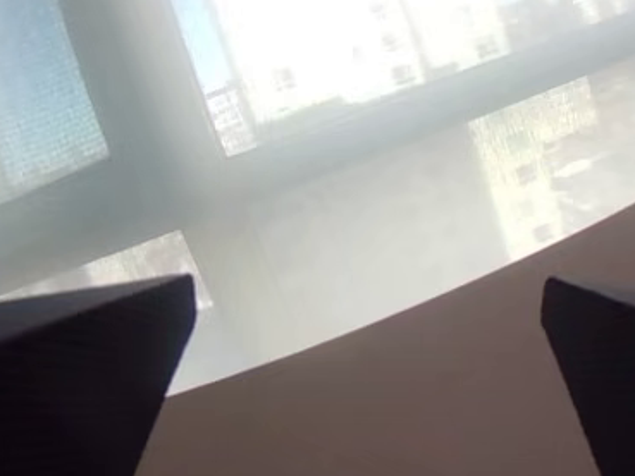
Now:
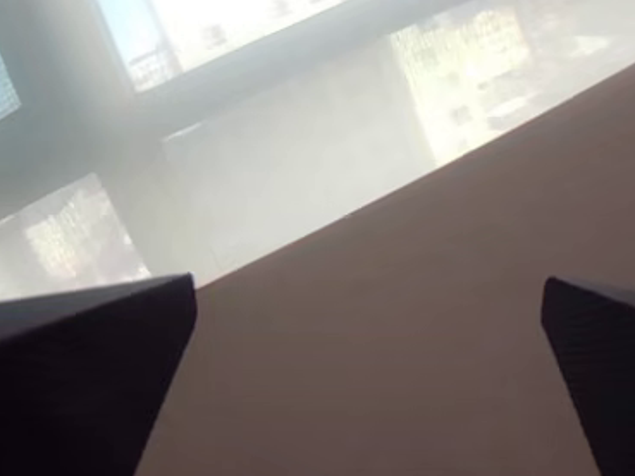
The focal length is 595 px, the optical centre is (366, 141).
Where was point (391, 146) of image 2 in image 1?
[471, 234]
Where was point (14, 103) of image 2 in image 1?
[102, 151]
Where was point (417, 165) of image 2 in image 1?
[495, 255]
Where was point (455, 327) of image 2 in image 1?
[529, 424]
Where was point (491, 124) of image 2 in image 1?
[568, 220]
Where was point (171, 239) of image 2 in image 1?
[256, 309]
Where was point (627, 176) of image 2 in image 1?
out of view
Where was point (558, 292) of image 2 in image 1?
on the gripper
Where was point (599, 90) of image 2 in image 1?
out of view
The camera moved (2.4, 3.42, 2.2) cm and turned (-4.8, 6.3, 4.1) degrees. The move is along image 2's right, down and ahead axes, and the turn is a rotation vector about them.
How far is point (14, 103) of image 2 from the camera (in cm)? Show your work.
Same point in image 1: (102, 151)
Lens distortion: too large to triangulate
Depth ≈ 59.2 cm
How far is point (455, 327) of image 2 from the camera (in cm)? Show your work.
Same point in image 1: (529, 424)
Lens distortion: too large to triangulate
Depth ≈ 34.2 cm
